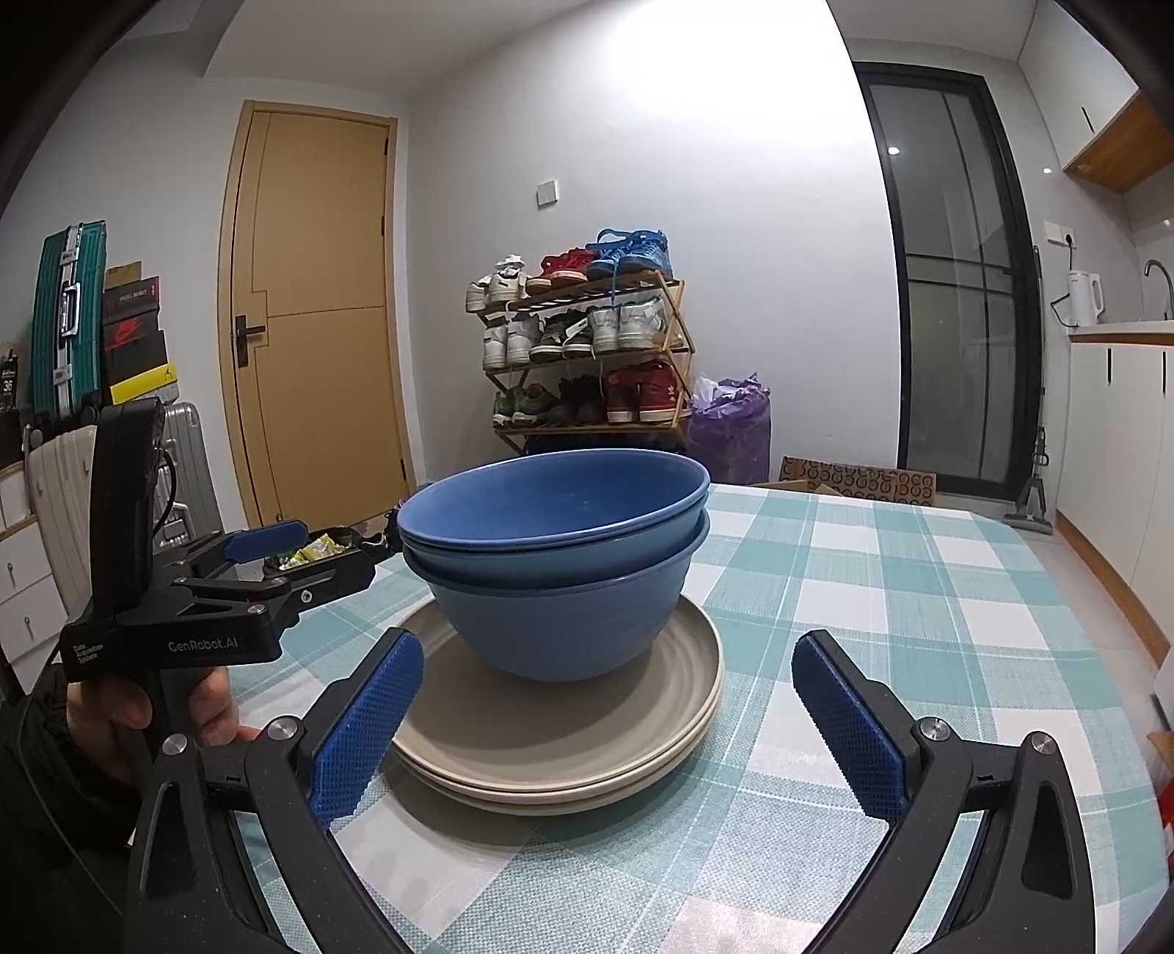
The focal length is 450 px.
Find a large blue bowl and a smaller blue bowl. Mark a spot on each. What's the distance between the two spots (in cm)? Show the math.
Large blue bowl: pixel (569, 634), depth ≈ 18.6 cm
Smaller blue bowl: pixel (593, 561), depth ≈ 17.0 cm
Difference across the image ≈ 3.5 cm
Depth difference = 18.6 - 17.0 = 1.6 cm
Distance = √(difference across the image² + depth difference²) = √(3.5² + 1.6²) = 3.8 cm
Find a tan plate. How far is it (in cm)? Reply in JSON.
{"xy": [483, 726], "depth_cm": 20.8}
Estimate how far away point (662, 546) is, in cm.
18.5
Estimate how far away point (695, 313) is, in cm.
132.4
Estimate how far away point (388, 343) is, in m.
1.956
